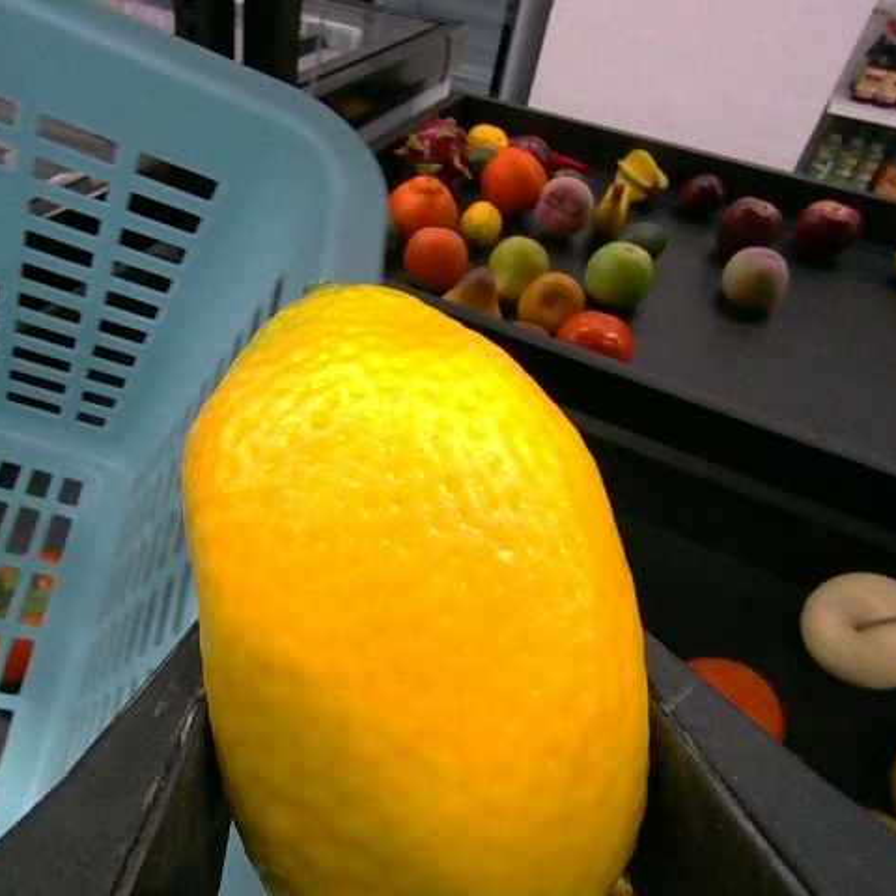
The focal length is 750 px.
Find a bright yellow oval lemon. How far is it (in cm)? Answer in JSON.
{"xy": [417, 600], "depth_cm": 6.6}
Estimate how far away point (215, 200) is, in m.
0.24
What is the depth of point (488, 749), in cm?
6.3
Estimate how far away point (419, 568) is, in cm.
6.7
